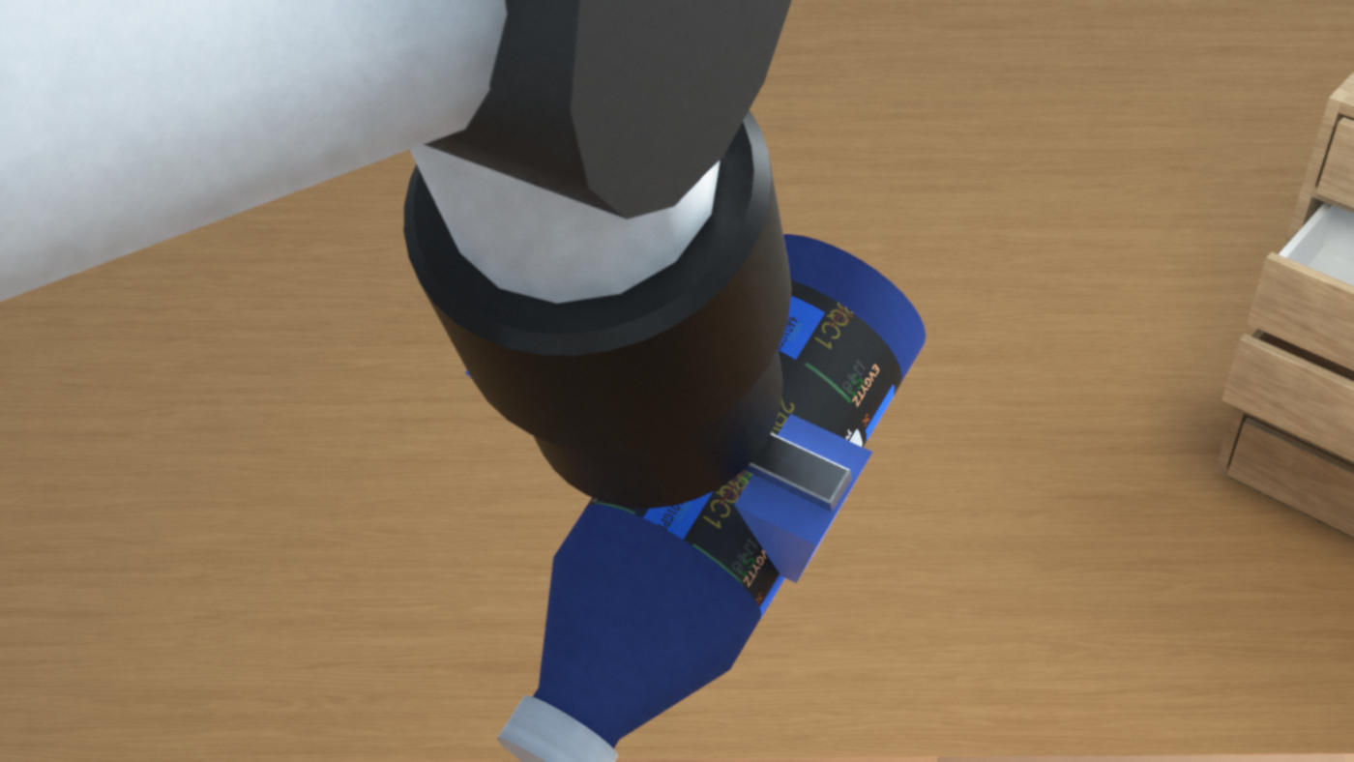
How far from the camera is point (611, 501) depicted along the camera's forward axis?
1.300 ft

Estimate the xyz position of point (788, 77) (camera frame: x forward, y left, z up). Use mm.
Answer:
(2726, -180, 488)

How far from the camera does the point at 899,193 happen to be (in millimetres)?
2495

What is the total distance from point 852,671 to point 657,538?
1447 mm

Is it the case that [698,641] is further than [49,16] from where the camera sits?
Yes

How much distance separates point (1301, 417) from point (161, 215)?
5.720ft

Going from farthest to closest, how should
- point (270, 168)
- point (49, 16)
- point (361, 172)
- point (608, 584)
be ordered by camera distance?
point (361, 172), point (608, 584), point (270, 168), point (49, 16)

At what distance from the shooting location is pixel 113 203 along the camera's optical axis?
18.6 cm

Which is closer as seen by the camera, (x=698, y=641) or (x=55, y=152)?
(x=55, y=152)

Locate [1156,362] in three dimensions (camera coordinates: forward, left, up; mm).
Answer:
(2223, -630, 25)

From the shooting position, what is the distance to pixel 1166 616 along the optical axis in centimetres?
190.8

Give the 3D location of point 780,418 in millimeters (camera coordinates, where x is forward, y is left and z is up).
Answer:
(459, -28, -10)

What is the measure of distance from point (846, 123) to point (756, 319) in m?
2.33

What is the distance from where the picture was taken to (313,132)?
0.21 metres

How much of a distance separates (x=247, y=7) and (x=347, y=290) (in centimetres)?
217.8

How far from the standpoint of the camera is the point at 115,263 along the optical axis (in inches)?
93.55

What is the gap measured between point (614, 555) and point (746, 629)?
0.140 ft

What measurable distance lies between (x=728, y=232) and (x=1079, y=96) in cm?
248.1

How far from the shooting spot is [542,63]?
236mm

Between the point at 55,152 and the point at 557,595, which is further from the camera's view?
the point at 557,595

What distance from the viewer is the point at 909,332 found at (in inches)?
19.07

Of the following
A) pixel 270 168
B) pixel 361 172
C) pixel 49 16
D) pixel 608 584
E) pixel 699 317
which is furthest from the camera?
pixel 361 172

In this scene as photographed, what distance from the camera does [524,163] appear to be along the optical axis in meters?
0.25
